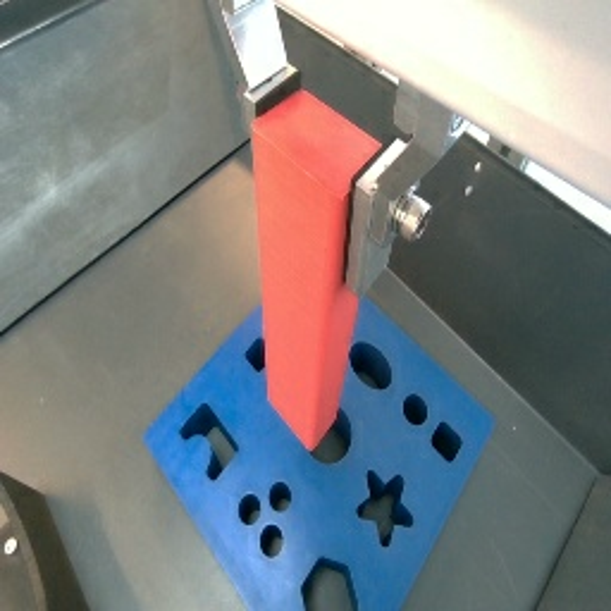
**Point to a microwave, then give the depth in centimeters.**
No microwave visible

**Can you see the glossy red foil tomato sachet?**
No

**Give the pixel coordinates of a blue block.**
(287, 478)

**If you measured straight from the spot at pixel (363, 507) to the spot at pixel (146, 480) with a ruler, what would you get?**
Roughly 21.2 centimetres

